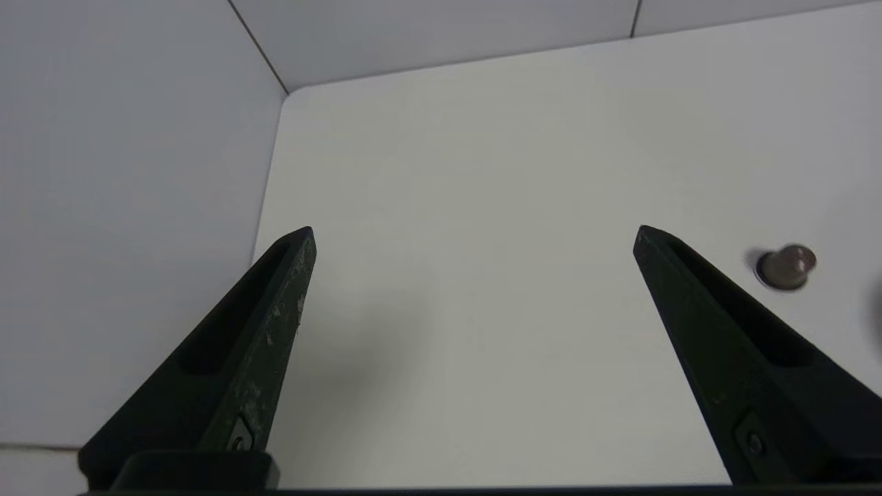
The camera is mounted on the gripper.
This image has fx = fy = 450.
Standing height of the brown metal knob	3.1 centimetres
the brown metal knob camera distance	32.2 centimetres
